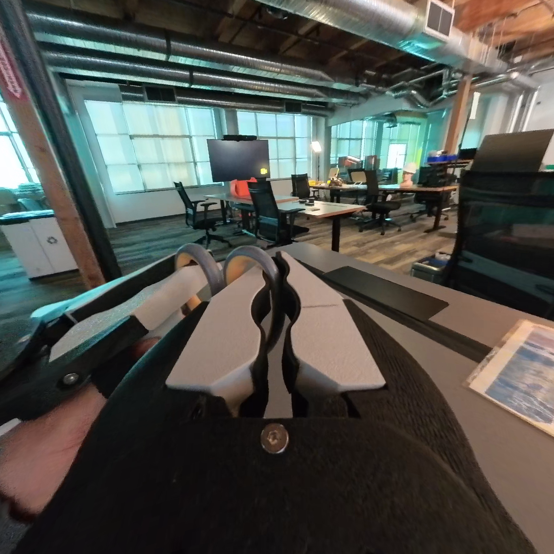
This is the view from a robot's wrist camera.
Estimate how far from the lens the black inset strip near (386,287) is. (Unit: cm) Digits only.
51.1

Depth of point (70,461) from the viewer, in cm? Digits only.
12.5

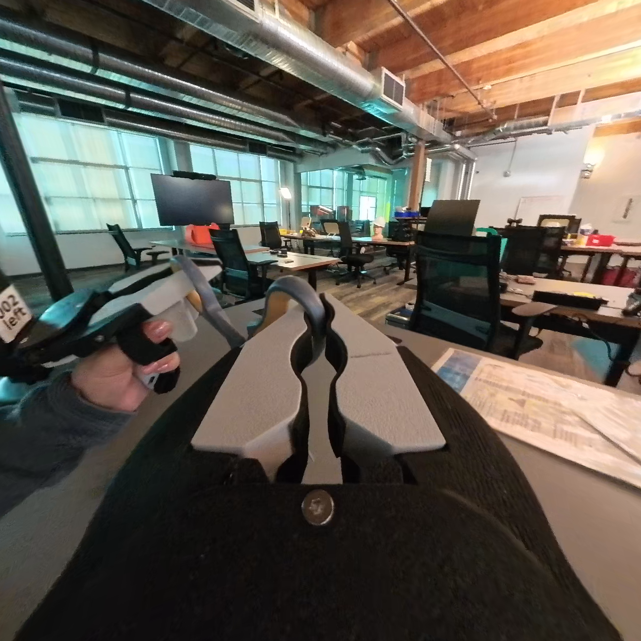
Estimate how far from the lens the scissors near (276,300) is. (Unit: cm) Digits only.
12.7

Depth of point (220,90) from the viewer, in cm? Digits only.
434.4

